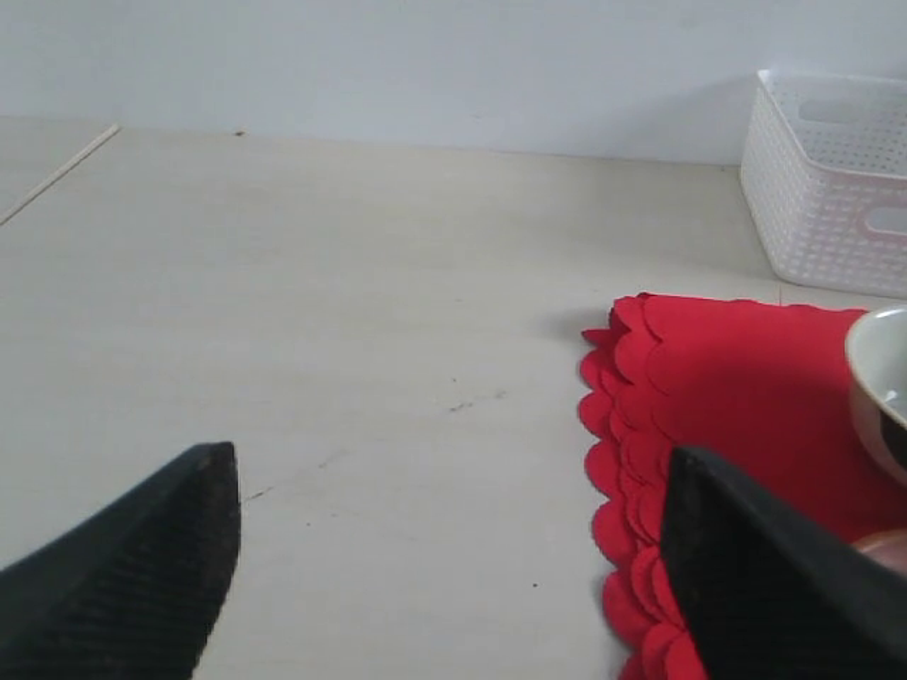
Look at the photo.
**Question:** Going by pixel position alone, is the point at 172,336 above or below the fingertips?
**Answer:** The point at 172,336 appears above the fingertips in the picture.

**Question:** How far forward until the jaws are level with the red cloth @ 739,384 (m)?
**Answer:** Close to 0.212 m.

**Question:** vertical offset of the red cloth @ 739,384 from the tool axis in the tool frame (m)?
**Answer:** Shift 0.086 m down.

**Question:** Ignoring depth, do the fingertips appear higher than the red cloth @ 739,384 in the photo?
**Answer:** No.

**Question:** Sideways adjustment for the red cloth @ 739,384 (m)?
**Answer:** From here, 0.141 m to the right.

